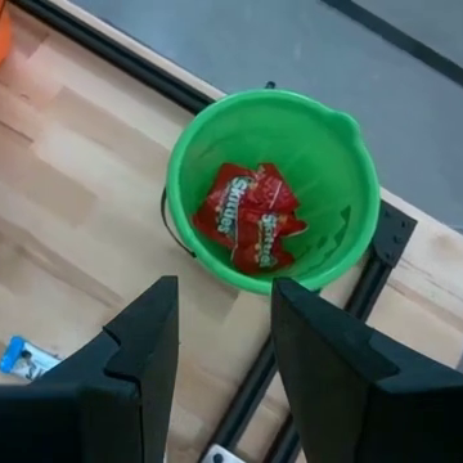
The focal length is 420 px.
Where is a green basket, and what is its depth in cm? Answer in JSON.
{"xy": [266, 126], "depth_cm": 37.8}
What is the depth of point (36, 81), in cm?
47.7
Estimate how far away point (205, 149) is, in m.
0.375
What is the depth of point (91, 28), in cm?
48.4
